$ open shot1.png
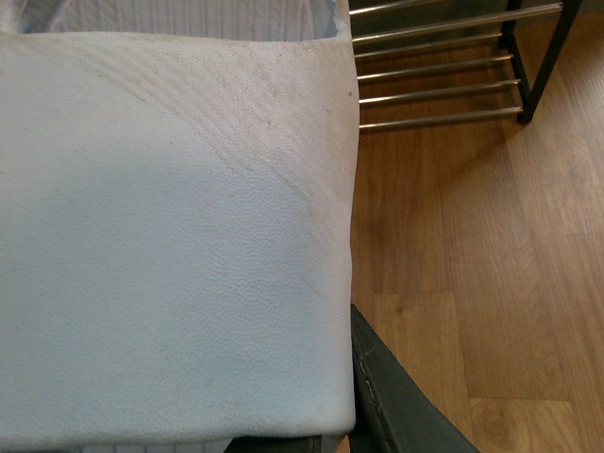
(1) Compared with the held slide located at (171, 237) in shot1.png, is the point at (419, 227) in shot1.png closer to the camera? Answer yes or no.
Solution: no
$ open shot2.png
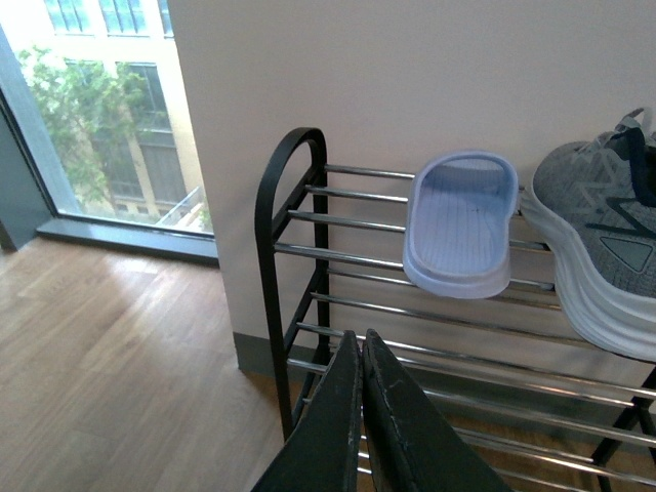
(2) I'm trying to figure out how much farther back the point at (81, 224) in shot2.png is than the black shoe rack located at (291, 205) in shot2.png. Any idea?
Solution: 94.8 centimetres
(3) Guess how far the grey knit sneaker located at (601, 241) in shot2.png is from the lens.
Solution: 26.1 centimetres
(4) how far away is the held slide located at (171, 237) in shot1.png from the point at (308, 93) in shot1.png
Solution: 3.9 centimetres
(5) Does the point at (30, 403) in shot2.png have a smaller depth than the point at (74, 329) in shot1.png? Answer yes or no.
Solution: no
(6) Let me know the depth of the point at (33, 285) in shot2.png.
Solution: 115.3 centimetres
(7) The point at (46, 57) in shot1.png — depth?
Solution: 7.5 centimetres
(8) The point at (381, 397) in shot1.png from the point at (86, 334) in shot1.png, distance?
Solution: 5.0 centimetres
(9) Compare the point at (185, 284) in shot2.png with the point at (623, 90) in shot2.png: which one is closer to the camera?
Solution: the point at (623, 90) in shot2.png
